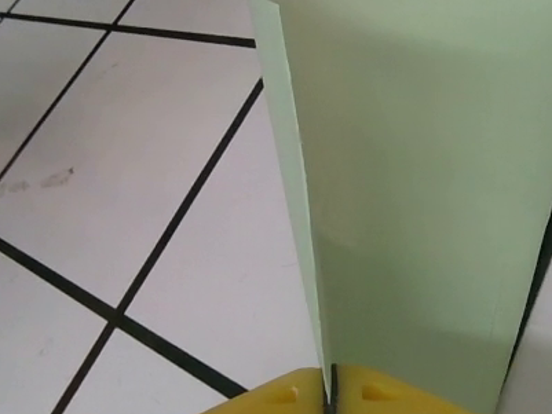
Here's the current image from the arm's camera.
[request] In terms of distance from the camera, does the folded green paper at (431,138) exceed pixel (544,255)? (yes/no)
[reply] Yes.
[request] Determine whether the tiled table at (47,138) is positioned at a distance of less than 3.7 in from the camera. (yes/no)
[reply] No.
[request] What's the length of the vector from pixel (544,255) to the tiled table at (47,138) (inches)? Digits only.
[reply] 7.4
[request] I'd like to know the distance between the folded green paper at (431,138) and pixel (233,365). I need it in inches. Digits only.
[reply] 2.9
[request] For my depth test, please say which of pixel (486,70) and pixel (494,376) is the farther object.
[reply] pixel (486,70)
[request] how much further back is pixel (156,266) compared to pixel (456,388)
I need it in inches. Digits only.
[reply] 2.3
